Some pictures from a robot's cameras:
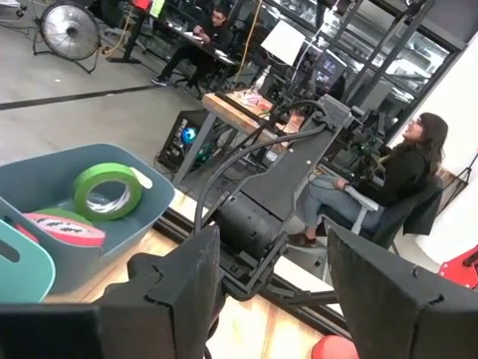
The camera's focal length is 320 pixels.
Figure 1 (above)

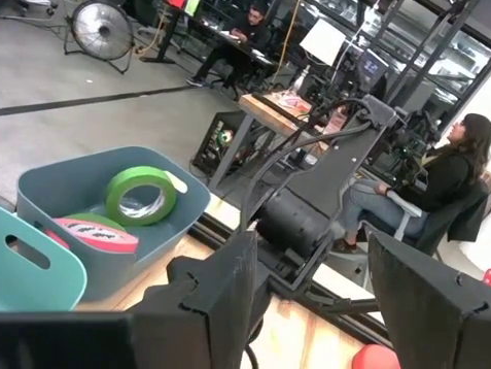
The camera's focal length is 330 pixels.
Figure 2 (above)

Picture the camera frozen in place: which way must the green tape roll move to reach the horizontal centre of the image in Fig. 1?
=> Right
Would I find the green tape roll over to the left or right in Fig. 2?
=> Left
